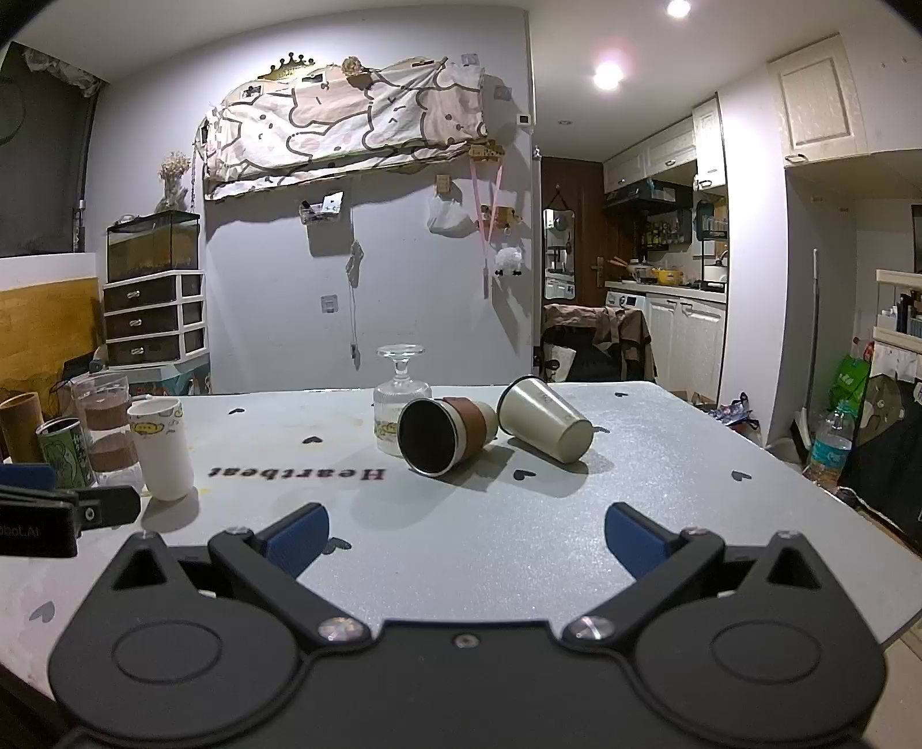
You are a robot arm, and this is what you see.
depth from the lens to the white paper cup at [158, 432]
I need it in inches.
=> 13.3 inches
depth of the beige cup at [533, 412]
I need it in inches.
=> 19.1 inches
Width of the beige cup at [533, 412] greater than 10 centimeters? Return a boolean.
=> false
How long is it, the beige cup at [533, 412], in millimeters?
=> 121 millimeters
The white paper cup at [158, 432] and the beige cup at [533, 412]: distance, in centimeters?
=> 40.5 centimeters
